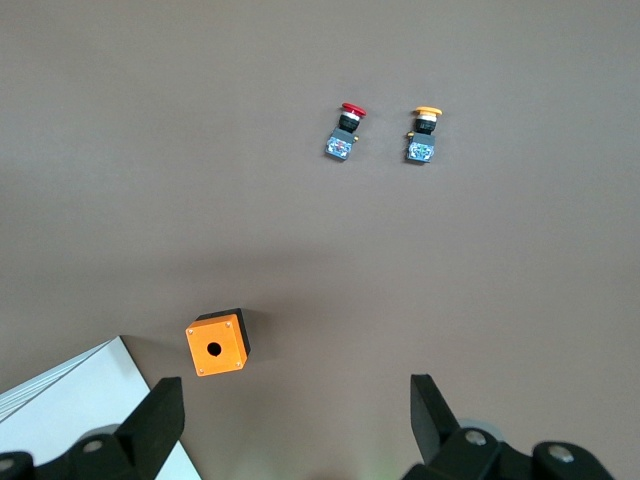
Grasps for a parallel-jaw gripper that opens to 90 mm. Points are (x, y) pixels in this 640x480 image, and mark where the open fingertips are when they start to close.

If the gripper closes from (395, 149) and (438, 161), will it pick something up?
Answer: Yes

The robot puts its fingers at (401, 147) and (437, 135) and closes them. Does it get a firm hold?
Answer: Yes

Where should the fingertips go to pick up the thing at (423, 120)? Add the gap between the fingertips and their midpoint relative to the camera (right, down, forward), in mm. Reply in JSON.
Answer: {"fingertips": [[403, 132], [439, 139]], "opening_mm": 55, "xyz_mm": [149, -159, 580]}

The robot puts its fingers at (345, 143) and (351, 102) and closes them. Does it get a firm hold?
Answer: No

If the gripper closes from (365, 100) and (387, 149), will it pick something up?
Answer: No

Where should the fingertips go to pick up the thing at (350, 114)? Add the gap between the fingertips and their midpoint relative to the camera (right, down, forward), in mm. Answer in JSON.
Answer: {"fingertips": [[328, 126], [362, 139]], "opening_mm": 54, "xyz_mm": [35, -163, 581]}

